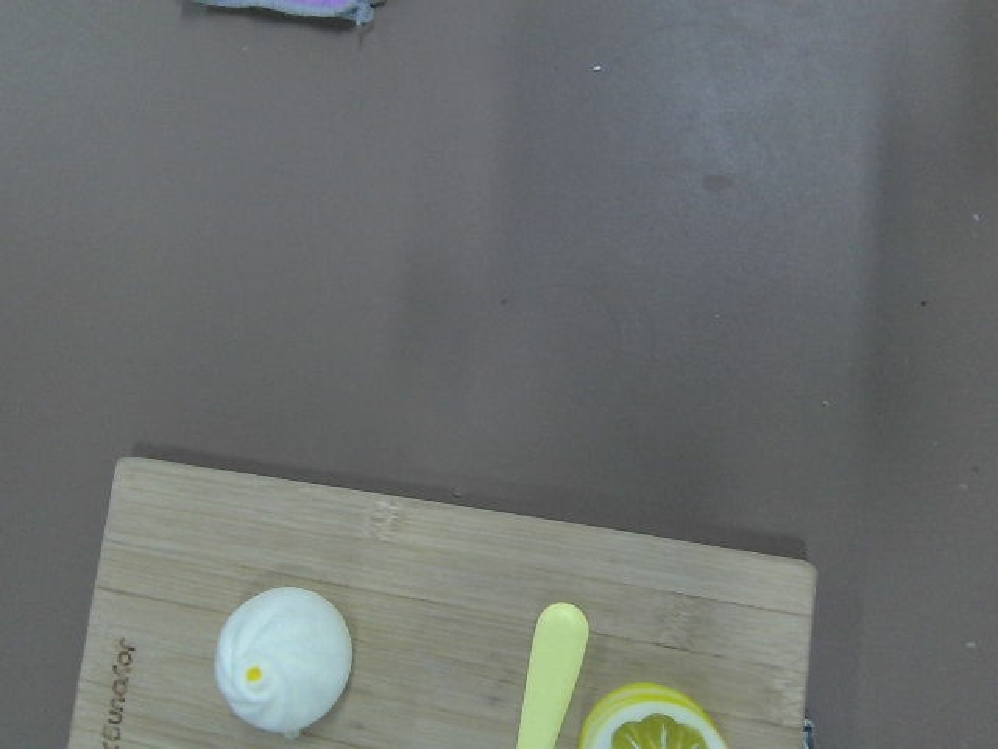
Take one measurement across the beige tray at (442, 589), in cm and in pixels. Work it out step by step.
True span ≈ 32.9 cm
Edges: (93, 601), (801, 706)
Span in pixels = √((801 - 93)² + (706 - 601)²) = 716 px
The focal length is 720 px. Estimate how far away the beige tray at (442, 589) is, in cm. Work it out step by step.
Distance from the camera = focal length × true span / span in pixels = 720 × 32.9 / 716 = 33.1 cm
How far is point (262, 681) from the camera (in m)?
0.295
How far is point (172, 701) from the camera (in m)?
0.340
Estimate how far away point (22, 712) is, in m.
0.373
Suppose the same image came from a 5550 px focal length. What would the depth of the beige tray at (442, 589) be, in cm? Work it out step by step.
Distance from the camera = focal length × true span / span in pixels = 5550 × 32.9 / 716 = 255.0 cm
